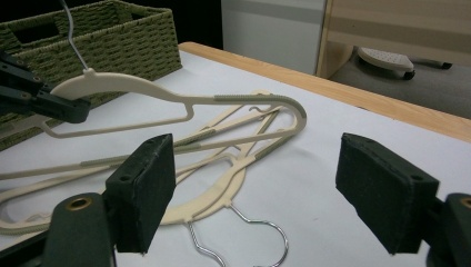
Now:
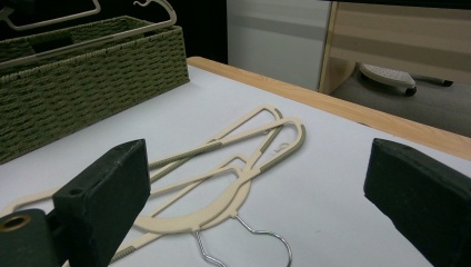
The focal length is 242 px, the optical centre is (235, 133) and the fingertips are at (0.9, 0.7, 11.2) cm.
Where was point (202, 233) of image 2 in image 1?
[195, 224]
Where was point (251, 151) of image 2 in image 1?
[246, 138]
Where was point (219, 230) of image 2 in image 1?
[213, 221]
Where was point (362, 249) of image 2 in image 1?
[361, 236]
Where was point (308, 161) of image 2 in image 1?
[305, 147]
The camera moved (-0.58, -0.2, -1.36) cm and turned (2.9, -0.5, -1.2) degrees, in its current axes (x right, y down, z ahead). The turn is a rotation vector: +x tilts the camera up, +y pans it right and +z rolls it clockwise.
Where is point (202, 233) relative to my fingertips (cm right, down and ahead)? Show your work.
Same point in image 1: (195, 224)
Lens distortion: small
Without the rotation = (195, 224) rotated by (-2.9, 0.5, 1.2) degrees = (194, 237)
Disparity in x = 194 - 202 = -8 px, too small to triangulate
Estimated depth ≈ 25.7 cm
Right of the camera = (x - centre x) · depth / focal length = (202 - 235) · 25.7 / 242 = -3.5 cm
Down from the camera = (y - centre y) · depth / focal length = (233 - 133) · 25.7 / 242 = 10.6 cm
Offset = (right, down, depth) - fingertips = (-3.5, 10.6, 25.7) - (0.9, 0.7, 11.2) = (-4.4, 9.9, 14.5) cm
Between the fingers? no
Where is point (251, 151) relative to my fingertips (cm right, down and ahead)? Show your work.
Same point in image 1: (246, 138)
Lens distortion: small
Without the rotation = (246, 138) rotated by (-2.9, 0.5, 1.2) degrees = (248, 151)
Disparity in x = 248 - 251 = -3 px, too small to triangulate
Estimated depth ≈ 35.9 cm
Right of the camera = (x - centre x) · depth / focal length = (251 - 235) · 35.9 / 242 = 2.4 cm
Down from the camera = (y - centre y) · depth / focal length = (151 - 133) · 35.9 / 242 = 2.7 cm
Offset = (right, down, depth) - fingertips = (2.4, 2.7, 35.9) - (0.9, 0.7, 11.2) = (1.5, 2.0, 24.7) cm
Between the fingers? no
